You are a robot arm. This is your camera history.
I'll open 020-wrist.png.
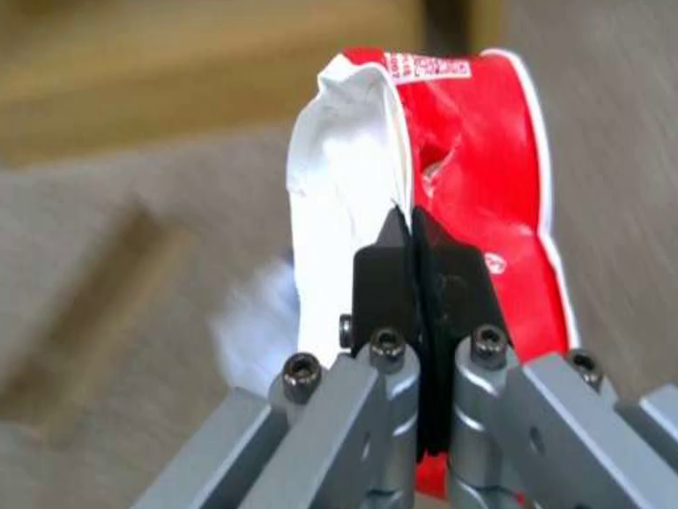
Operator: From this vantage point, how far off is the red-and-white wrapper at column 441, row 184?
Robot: 15.9 cm
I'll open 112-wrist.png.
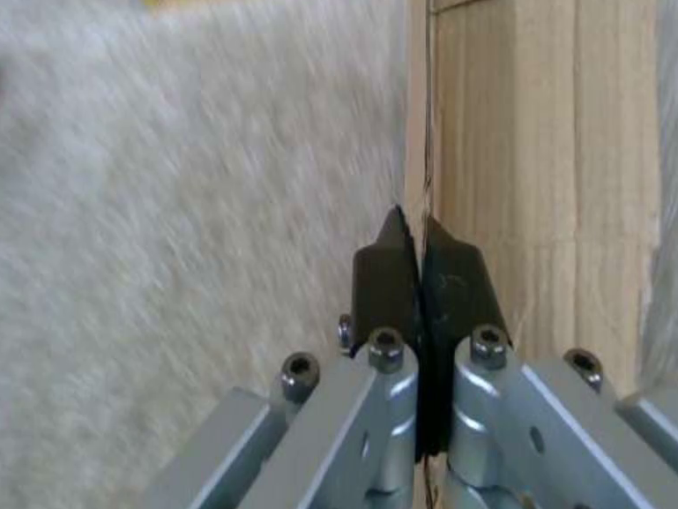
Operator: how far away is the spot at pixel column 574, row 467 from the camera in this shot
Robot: 6.6 cm
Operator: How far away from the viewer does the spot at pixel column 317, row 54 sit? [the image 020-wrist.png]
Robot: 51.5 cm
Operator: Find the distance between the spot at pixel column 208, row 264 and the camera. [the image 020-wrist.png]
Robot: 49.8 cm
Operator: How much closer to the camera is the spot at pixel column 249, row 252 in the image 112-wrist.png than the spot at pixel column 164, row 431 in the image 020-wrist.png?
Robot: 15.6 cm
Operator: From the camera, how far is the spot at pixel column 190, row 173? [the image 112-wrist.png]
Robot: 28.5 cm
